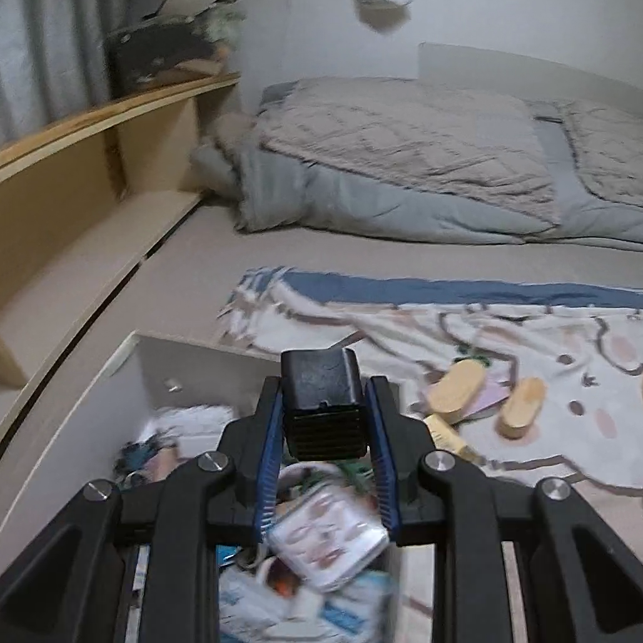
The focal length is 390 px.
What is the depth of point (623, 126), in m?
0.766
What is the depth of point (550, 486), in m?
0.061
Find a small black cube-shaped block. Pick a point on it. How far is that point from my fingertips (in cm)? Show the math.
Where the fingertips would meet: pixel (321, 393), depth ≈ 13.1 cm
Small black cube-shaped block: pixel (320, 383), depth ≈ 10.8 cm
Forward = object depth - fingertip depth = 10.8 - 13.1 = -2.3 cm
Right of the fingertips ≈ 0.0 cm
Down from the fingertips ≈ -0.9 cm
Total distance = √(forward² + right² + down²) = √((-2.3)² + 0.0² + (-0.9)²) = 2.5 cm
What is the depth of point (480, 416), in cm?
40.7
